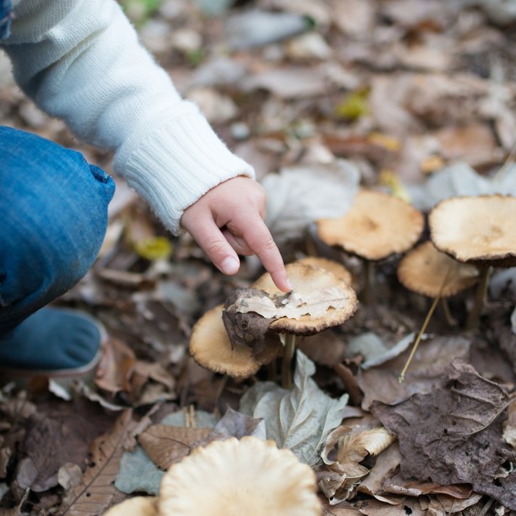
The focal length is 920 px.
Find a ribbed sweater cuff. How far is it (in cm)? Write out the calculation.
Position in the image: (177, 161)
Opposite edges: (117, 172), (230, 151)
Span in the image = sqrt((230 - 117)^2 + (172 - 151)^2) = 115 px
Actual span: about 6.9 cm
Depth = focal length * actual span / span in the image = 920 * 6.9 / 115 = 55.2 cm
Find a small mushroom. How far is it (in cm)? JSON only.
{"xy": [490, 236], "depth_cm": 59.8}
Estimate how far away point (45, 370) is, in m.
0.656
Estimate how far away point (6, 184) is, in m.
0.517
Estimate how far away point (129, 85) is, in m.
0.566
